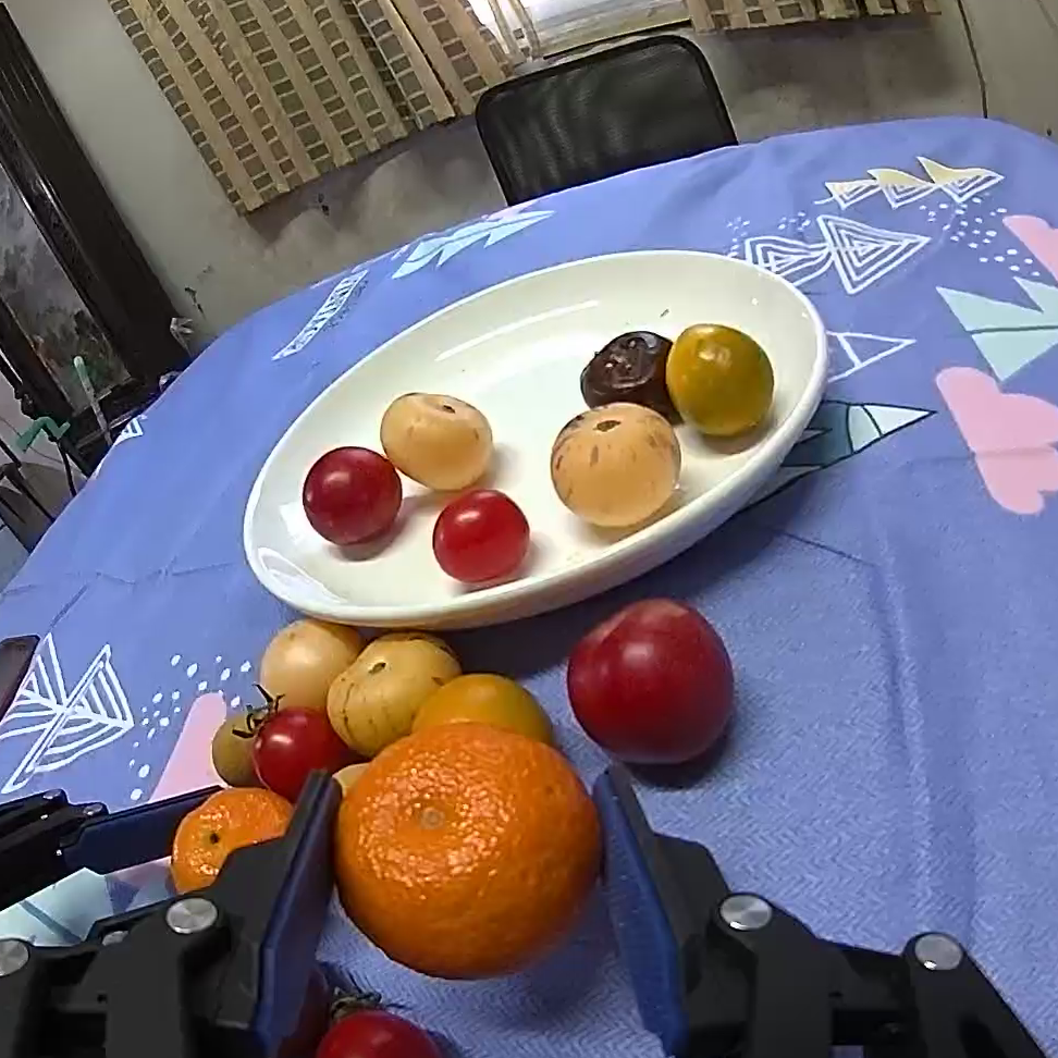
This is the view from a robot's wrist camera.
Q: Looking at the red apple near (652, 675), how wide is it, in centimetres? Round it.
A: roughly 4 cm
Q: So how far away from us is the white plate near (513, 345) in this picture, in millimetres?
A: roughly 343 mm
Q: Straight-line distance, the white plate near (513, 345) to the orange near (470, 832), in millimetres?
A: roughly 306 mm
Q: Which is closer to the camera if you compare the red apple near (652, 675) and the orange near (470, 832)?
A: the orange
